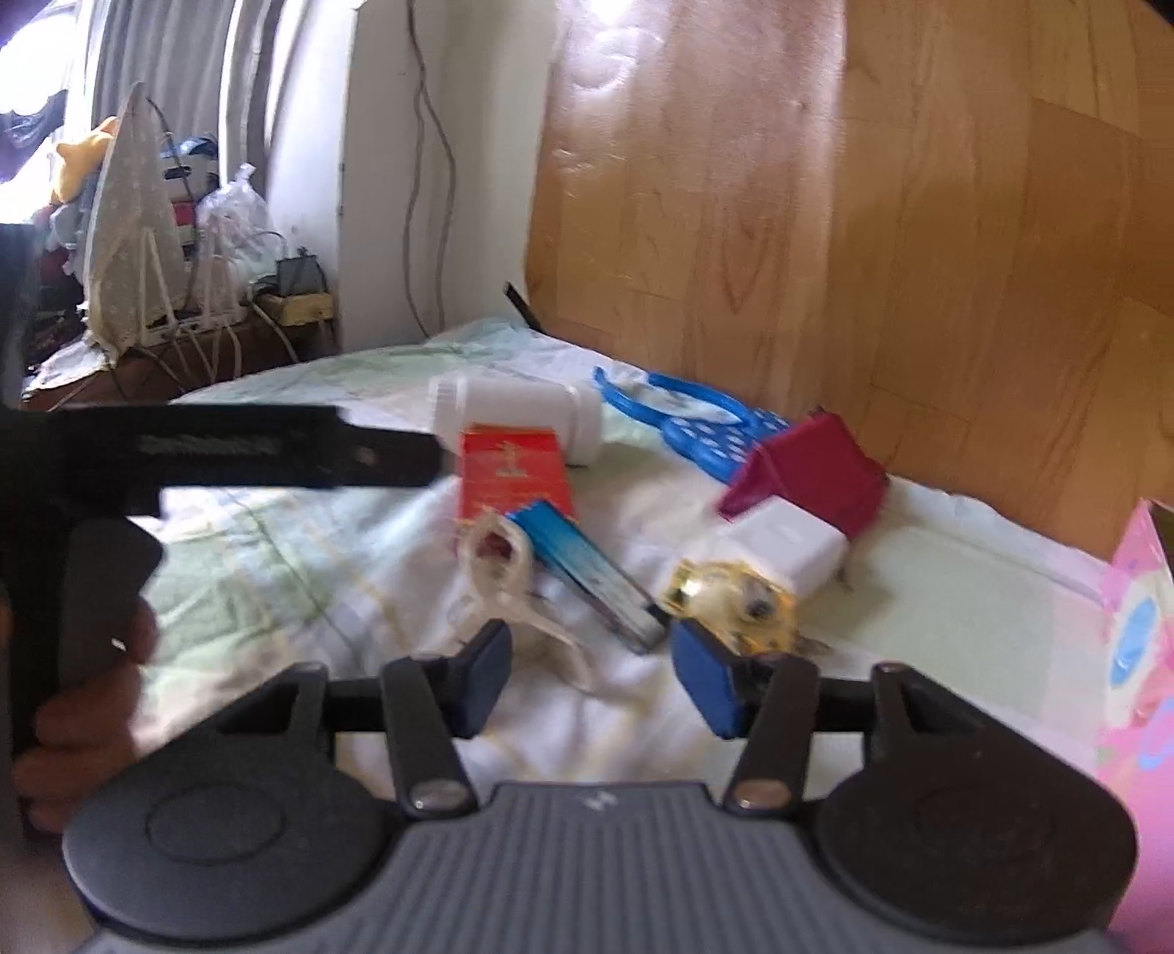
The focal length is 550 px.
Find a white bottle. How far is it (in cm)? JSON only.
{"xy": [462, 402], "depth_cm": 30.6}
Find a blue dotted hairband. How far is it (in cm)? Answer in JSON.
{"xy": [719, 448], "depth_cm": 35.0}
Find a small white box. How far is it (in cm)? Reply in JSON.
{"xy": [789, 544], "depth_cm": 24.0}
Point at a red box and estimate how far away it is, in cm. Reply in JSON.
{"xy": [507, 468], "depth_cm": 28.3}
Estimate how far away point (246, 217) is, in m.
0.70
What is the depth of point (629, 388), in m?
0.49
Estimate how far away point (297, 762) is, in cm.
5.5
